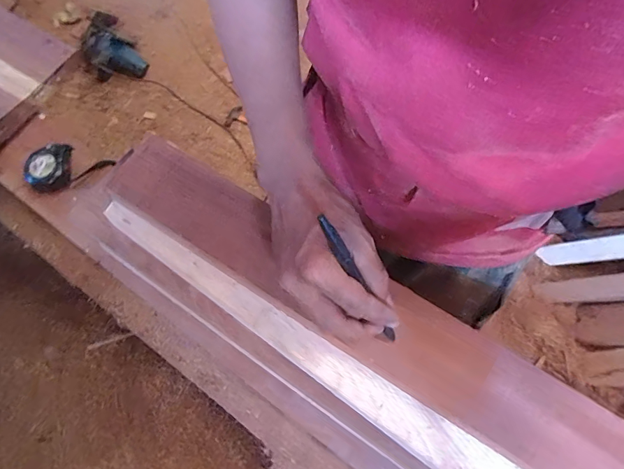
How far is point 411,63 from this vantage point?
24.2 centimetres

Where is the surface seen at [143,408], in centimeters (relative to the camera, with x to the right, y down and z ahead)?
(-31.3, 32.2, 72.5)

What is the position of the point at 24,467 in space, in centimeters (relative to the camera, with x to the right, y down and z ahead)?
(-51.6, 41.8, 68.2)

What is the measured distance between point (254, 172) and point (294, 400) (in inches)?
40.54

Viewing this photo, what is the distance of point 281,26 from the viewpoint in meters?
0.34

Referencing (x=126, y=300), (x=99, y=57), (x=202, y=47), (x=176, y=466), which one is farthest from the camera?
(x=202, y=47)

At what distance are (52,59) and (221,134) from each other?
881mm

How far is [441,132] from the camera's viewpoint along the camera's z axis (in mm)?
252

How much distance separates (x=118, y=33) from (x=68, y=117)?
467 mm

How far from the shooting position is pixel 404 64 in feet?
0.81

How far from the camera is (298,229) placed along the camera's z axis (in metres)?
0.30

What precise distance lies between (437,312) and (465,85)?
8.55 inches

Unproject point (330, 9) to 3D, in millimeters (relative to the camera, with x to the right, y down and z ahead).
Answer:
(12, -152, 278)

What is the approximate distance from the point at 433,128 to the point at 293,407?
0.40m

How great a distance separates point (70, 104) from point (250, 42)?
54.21 inches

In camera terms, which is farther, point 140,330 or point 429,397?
point 140,330

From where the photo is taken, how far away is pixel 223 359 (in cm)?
55.9

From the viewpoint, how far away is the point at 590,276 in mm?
1253

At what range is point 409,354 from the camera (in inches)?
14.50

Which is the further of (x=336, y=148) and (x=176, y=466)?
(x=176, y=466)

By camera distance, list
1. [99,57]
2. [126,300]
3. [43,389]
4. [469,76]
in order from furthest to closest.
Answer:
[99,57] > [43,389] > [126,300] > [469,76]

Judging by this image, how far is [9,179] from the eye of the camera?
590 mm
